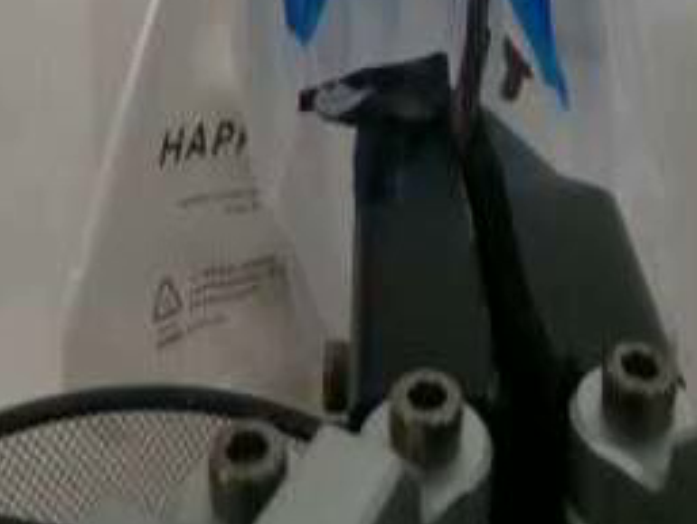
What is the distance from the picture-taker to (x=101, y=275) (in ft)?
1.466

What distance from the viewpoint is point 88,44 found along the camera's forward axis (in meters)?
0.551

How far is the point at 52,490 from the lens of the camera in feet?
2.110

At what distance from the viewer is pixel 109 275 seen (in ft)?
1.473

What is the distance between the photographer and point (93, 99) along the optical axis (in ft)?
1.783

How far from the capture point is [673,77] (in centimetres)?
48.7

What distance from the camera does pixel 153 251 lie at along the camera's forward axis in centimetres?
45.8

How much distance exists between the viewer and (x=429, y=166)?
0.124m
